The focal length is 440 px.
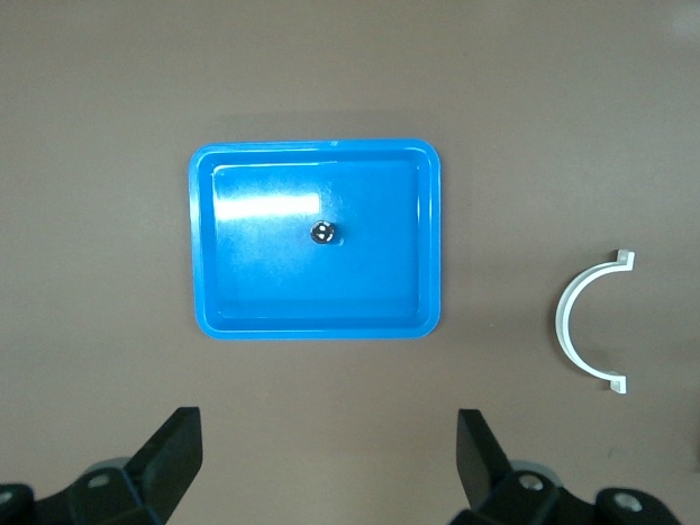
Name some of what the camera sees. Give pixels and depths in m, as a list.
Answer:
- blue tray [330,292]: 0.616 m

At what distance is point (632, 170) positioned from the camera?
0.587 m

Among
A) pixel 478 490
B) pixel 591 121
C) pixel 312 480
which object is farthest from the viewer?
pixel 312 480

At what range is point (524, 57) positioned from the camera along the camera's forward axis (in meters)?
0.582

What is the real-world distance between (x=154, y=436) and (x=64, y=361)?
2.075ft

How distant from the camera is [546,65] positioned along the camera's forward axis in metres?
0.581

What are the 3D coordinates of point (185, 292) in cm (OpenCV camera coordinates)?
(-23.4, 4.3, 62.4)

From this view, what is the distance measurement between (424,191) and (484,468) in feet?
1.644

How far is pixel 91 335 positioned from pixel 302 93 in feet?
1.510

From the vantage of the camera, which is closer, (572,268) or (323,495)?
(572,268)

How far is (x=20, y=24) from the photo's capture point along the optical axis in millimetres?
602

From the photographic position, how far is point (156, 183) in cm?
61.3

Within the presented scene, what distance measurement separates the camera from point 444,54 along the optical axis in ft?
1.920

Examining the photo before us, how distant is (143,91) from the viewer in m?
0.604

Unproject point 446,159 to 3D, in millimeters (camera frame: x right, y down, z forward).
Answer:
(133, -142, 596)

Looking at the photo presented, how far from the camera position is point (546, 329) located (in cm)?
60.9

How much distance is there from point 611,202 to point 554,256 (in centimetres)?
10.6

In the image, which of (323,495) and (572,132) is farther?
(323,495)
